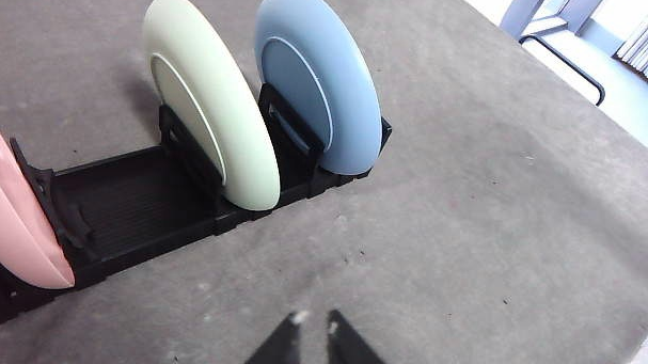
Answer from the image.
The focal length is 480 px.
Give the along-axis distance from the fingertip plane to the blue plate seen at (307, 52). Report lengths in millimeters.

about 327 millimeters

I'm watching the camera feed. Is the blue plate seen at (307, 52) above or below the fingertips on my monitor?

above

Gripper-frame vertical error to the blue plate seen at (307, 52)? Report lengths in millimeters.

up by 53 millimeters

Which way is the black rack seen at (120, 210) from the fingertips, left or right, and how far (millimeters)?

left by 183 millimeters

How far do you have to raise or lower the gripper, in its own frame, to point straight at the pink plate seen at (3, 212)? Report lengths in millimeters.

down by 23 millimeters

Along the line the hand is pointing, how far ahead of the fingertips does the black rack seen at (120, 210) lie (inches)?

about 12.7 inches

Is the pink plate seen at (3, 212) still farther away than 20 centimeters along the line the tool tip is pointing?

no

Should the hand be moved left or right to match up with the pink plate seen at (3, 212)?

left

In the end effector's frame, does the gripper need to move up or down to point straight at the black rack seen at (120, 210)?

down

